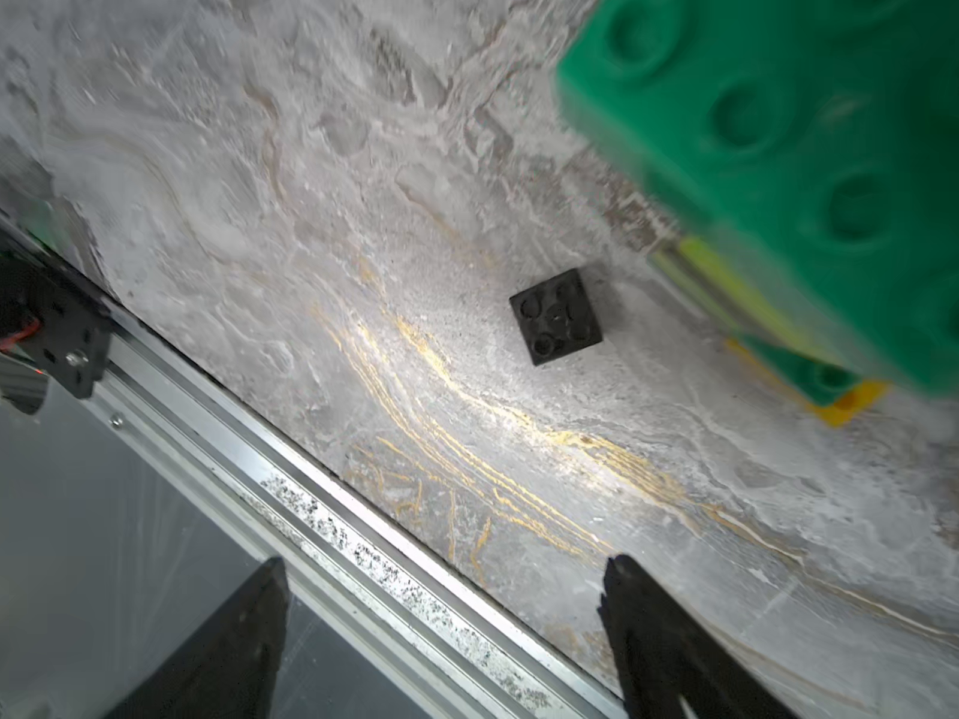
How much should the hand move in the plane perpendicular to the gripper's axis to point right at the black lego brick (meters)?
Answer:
Right 0.042 meters / up 0.024 meters.
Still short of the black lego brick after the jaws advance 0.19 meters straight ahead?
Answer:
No.
